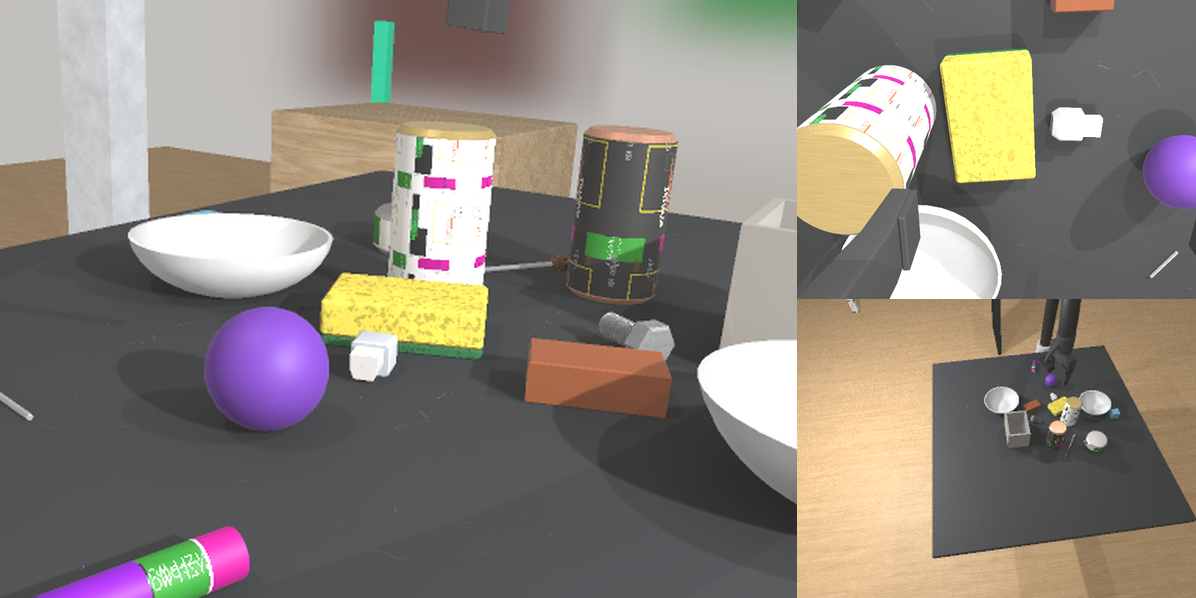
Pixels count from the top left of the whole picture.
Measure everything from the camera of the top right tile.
### Estimate how far the sponge at pixel <990, 114> lies from the bowl at pixel <949, 260> in the physical scene. Use centimetres. Format: JSON
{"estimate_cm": 16.7}

### How much extra distance from the camera does the spot at pixel <1033, 258> have compared with the can at pixel <862, 147> (centimetres)? Format: JSON
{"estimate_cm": 18.8}

### depth of the ball at pixel <1172, 171>
Use centimetres. Format: JSON
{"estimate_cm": 26.9}

### If I'm looking through this camera, how far away is the spot at pixel <1034, 158> (centimetres)? Format: JSON
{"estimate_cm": 28.8}

### Checking: how far is the sponge at pixel <990, 114> from my camera right now (centimetres)? Format: JSON
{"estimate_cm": 27.1}

### Is the plug at pixel <1074, 125> set back farther from the camera than the bowl at pixel <949, 260>? Format: JSON
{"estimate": false}

### How far is the can at pixel <862, 147> away from the ball at pixel <1172, 171> (centimetres)? Format: JSON
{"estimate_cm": 21.0}

